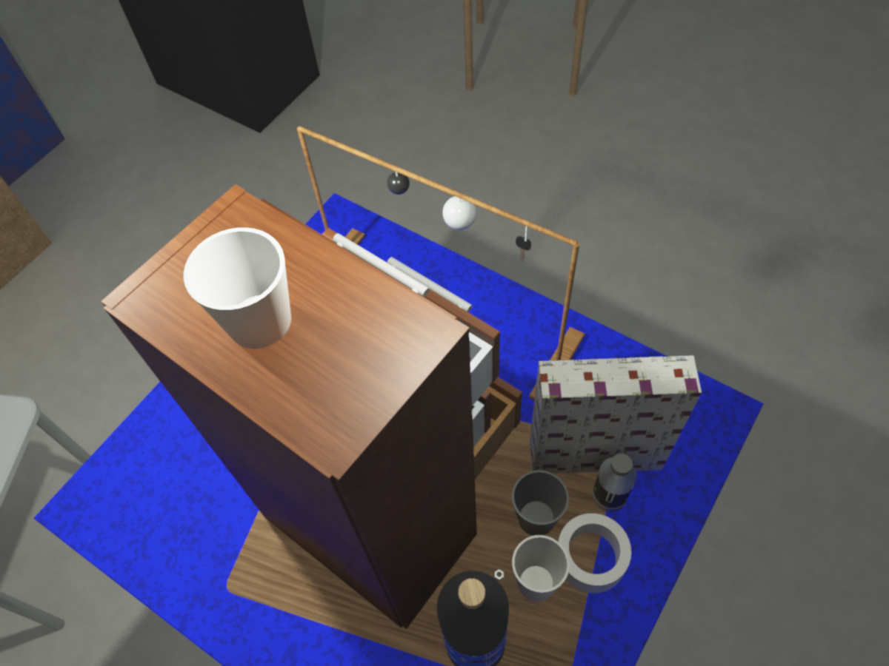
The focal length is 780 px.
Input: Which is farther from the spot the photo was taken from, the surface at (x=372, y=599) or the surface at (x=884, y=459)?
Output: The surface at (x=884, y=459), it's more distant.
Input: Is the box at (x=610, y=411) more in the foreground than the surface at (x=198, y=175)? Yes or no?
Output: Yes.
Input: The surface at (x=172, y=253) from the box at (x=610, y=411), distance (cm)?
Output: Roughly 61.6cm in a straight line.
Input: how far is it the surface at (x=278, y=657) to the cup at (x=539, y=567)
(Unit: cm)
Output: Looks like 41.1cm.
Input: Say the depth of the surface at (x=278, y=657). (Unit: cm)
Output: Its depth is about 114.6cm.
